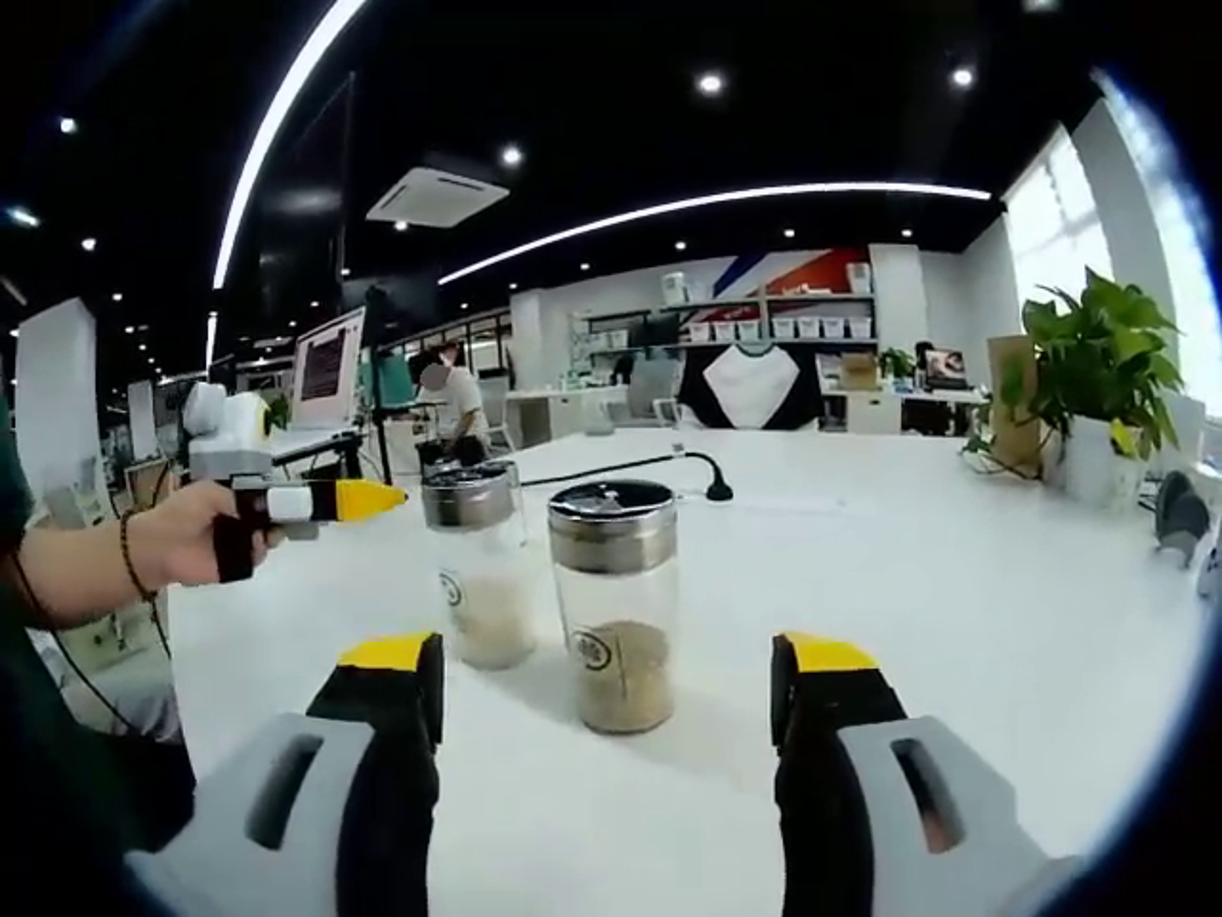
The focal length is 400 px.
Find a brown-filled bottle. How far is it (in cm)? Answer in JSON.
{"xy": [615, 608], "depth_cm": 15.1}
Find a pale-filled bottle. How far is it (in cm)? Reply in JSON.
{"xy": [480, 570], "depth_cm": 20.8}
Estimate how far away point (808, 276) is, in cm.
430.1
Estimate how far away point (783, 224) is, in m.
4.14
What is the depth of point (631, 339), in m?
4.05
